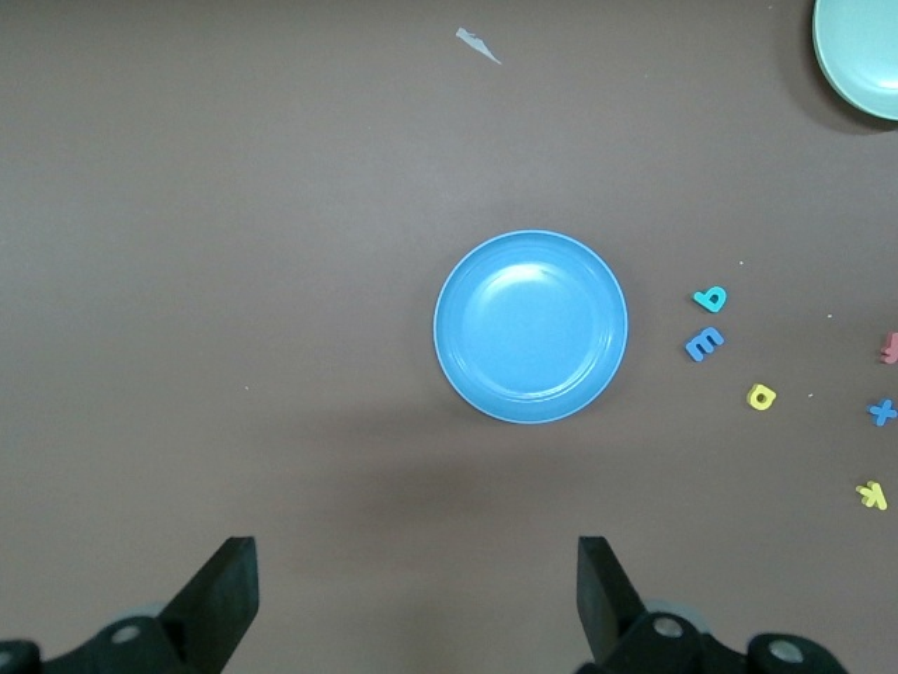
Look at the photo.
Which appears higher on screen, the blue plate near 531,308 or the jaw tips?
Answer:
the blue plate near 531,308
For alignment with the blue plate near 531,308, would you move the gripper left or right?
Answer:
right
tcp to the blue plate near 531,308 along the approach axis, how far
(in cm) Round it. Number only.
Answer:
41
